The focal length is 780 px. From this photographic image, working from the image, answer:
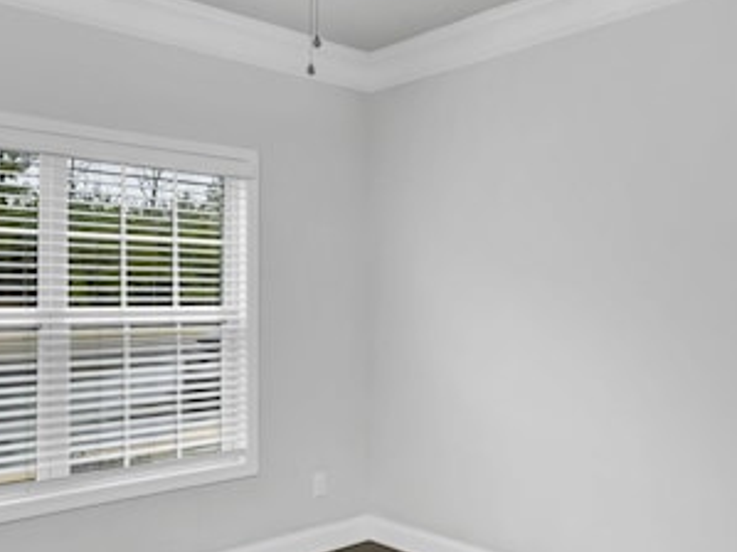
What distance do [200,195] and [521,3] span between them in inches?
71.1

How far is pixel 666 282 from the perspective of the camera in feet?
11.0

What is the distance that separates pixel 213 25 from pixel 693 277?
8.28 feet

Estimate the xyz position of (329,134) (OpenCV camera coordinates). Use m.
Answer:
(-0.23, -0.80, 4.48)

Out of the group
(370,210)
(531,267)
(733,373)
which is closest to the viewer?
(733,373)

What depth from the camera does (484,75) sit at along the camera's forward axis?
4.08 m

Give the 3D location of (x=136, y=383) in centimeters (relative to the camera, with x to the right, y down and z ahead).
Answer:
(-110, 51, 367)

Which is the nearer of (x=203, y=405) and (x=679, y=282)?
(x=679, y=282)

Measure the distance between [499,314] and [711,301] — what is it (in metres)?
1.06

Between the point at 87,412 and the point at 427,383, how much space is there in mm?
1785

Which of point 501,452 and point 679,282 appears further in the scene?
point 501,452

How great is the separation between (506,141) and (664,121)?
0.82 m

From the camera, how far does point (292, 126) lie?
4.30m

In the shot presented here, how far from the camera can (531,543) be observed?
12.4 ft

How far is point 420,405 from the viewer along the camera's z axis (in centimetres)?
433

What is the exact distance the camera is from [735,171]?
315 cm

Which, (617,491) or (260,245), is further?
(260,245)

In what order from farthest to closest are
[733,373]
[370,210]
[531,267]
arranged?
[370,210]
[531,267]
[733,373]

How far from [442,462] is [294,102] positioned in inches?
83.2

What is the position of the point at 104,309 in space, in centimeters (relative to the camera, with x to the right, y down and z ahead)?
(-120, 16, 355)

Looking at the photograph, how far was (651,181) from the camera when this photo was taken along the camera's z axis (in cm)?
341

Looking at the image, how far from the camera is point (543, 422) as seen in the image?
3.76 metres

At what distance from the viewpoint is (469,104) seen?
13.6 ft
